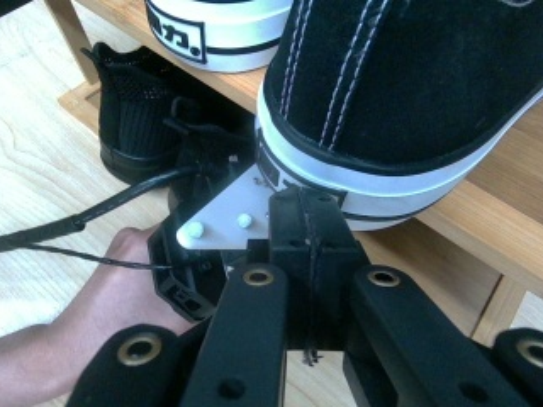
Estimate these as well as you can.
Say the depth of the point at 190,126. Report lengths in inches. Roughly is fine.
9 in.
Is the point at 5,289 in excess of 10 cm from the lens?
Yes.
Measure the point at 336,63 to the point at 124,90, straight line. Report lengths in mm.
203 mm.
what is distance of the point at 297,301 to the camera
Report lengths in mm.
82 mm.
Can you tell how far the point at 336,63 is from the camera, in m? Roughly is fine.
0.10 m.
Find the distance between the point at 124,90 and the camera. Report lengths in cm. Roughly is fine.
26 cm.
